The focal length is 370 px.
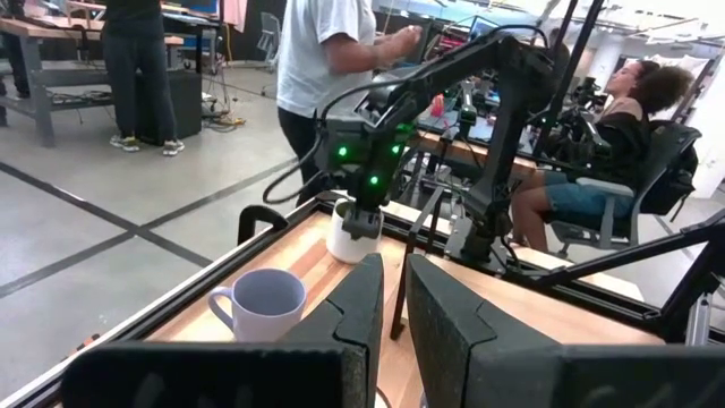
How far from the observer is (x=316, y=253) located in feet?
2.33

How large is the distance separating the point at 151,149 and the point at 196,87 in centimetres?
78.6

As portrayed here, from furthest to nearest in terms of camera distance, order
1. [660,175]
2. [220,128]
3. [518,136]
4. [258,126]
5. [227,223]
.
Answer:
[258,126] → [220,128] → [227,223] → [660,175] → [518,136]

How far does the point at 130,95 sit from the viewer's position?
2.94 metres

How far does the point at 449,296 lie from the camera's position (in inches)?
3.04

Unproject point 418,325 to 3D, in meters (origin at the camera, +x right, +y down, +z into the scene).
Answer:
(0.013, 0.029, 0.089)

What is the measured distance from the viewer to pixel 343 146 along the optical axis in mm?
490

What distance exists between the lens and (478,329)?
6.4 centimetres

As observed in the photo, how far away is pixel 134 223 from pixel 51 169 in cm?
94.4

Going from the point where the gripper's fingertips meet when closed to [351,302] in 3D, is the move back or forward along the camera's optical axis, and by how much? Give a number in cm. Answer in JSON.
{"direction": "back", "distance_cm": 3.5}

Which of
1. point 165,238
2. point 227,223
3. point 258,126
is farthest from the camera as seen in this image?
point 258,126

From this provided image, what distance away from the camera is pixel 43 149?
2.72 meters

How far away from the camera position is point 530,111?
61.1 cm

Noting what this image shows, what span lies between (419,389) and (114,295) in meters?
1.67

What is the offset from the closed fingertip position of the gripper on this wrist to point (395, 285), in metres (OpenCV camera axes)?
(0.046, 0.122, 0.557)

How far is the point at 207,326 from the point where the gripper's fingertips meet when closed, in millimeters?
473

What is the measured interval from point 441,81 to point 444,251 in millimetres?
360

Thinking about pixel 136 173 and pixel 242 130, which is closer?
pixel 136 173

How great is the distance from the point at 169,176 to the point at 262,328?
108.33 inches

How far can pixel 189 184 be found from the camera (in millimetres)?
2730

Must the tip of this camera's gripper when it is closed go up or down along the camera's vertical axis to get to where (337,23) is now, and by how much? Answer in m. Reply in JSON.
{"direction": "up", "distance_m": 0.621}

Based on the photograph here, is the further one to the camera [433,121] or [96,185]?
[96,185]

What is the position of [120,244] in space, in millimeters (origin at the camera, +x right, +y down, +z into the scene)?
(-1312, 198, 1952)

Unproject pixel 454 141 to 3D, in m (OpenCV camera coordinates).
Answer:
(0.437, -0.322, 1.782)

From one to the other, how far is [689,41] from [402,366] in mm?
4558

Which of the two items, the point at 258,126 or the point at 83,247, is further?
the point at 258,126

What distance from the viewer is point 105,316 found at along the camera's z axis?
4.977 feet
